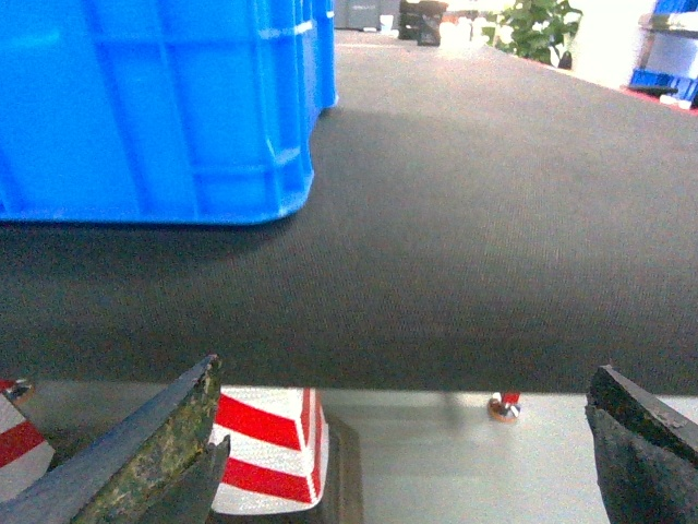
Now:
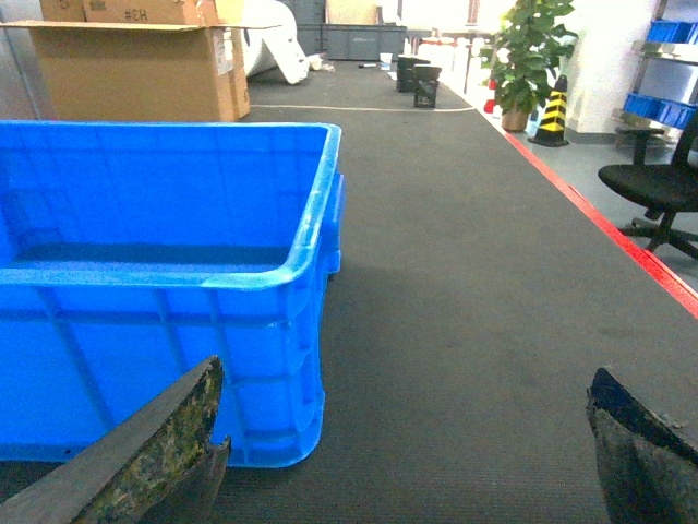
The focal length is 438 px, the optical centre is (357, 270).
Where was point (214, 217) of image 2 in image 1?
hidden
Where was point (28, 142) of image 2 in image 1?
out of view
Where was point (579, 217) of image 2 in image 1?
[639, 105]
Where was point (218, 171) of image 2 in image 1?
out of view
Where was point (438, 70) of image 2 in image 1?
[446, 0]
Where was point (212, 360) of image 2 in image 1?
on the gripper
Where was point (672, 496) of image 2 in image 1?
on the gripper
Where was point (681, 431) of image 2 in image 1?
on the gripper
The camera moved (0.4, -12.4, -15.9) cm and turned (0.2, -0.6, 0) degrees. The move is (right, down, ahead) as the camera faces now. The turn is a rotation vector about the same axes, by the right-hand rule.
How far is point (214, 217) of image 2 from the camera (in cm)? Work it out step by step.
Match in image 1: hidden, so can't triangulate
Estimated depth ≈ 54.8 cm
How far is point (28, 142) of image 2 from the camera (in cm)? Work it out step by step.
Match in image 1: out of view, so can't triangulate
Estimated depth ≈ 50.8 cm
